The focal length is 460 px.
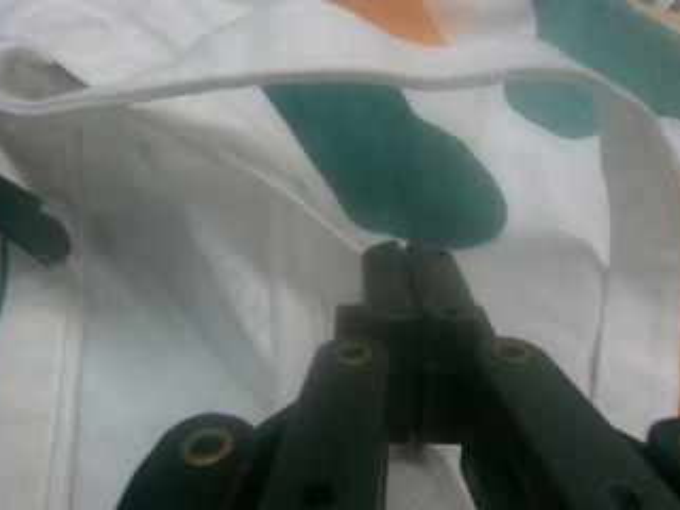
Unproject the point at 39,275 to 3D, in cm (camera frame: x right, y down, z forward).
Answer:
(-12.4, 0.8, 19.5)

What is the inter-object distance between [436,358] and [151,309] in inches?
5.33

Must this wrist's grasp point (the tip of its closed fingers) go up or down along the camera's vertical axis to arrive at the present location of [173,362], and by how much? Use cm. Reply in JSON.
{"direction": "down", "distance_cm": 3.2}

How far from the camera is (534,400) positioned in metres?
0.060

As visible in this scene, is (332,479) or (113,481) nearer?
(332,479)

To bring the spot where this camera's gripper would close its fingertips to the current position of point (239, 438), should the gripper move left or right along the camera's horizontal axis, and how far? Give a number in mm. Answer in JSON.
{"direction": "left", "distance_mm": 27}

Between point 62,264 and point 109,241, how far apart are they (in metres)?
0.020

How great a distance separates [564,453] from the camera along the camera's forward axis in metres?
0.051

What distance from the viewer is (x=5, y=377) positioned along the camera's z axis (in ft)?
0.554

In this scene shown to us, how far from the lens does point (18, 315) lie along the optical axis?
0.605 ft

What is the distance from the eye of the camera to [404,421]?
79 millimetres

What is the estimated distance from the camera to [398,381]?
78mm

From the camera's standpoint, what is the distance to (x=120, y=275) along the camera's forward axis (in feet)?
0.626

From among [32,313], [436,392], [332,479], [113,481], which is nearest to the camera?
[332,479]

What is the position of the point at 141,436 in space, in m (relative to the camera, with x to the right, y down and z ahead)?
(-0.065, 0.059, 0.153)

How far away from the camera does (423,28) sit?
31.4 centimetres

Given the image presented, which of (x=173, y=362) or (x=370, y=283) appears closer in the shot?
(x=370, y=283)

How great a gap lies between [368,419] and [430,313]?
0.025m

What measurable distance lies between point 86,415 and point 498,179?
0.194 meters

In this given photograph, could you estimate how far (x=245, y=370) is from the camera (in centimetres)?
16.0

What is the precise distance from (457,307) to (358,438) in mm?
34

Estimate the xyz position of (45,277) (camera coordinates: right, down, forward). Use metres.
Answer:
(-0.121, 0.009, 0.195)

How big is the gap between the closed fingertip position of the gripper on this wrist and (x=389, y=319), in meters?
0.035

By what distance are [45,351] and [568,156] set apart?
0.808ft

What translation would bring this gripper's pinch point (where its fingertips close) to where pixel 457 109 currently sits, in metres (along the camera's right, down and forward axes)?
(0.051, -0.087, 0.139)

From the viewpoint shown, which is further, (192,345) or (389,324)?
(192,345)

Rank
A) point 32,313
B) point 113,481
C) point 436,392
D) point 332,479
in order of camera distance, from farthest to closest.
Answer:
point 32,313 → point 113,481 → point 436,392 → point 332,479
